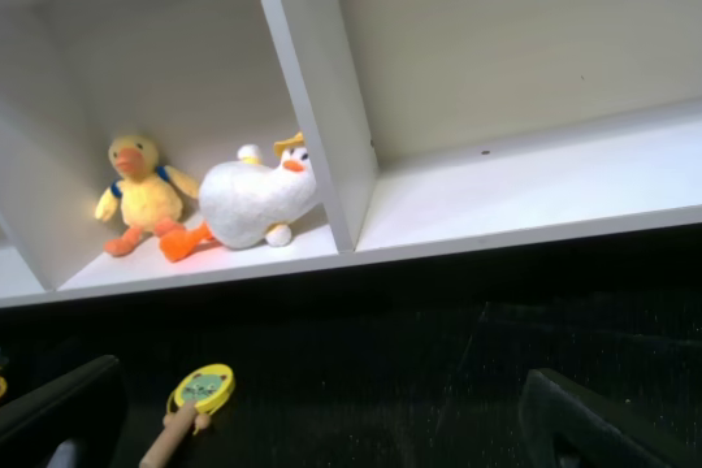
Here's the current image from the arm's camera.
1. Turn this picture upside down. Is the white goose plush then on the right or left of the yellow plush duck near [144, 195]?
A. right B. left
B
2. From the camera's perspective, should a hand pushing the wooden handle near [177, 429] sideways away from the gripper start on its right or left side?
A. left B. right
B
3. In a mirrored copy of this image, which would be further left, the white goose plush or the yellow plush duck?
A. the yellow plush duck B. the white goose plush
B
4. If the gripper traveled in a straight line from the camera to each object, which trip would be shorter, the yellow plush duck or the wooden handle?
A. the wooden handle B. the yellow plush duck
A
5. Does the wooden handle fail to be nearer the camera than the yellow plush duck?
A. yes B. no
B
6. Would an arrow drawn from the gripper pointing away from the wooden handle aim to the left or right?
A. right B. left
A
